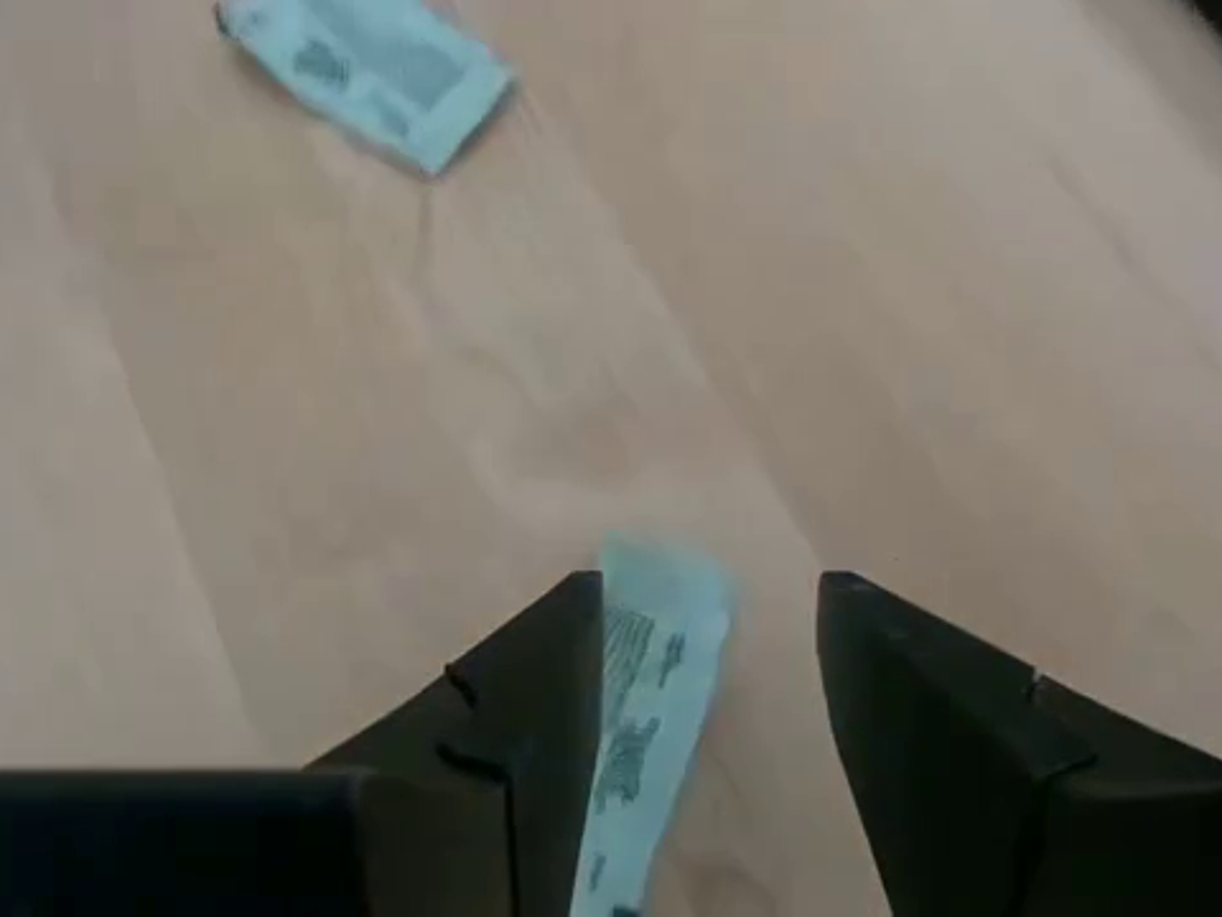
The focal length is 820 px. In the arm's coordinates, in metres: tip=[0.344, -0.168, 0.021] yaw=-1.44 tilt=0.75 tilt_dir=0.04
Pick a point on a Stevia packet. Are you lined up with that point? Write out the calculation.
Stevia packet: at (645, 686)
Going straight down, the gripper lands at: (676, 638)
Gap right in the picture ≈ -0.005 m
Gap up in the picture ≈ -0.007 m
Picture right, in the arm's axes = (cos(yaw), sin(yaw)) = (cos(-1.44), sin(-1.44)) = (0.130, -0.991)
Picture up, in the arm's axes = (-sin(yaw), cos(yaw)) = (0.991, 0.130)
Move = gap right × picture right + gap up × picture up = -0.005 × (0.130, -0.991) + (-0.007) × (0.991, 0.130) = (-0.008, 0.004) m
Goal = tip + move = (0.344, -0.168) + (-0.008, 0.004) = (0.336, -0.164) m
Distance to move = √((-0.008)² + 0.004²) = 0.009 m
Lined up (within 0.02 m)? 0.009 < 0.02, so yes
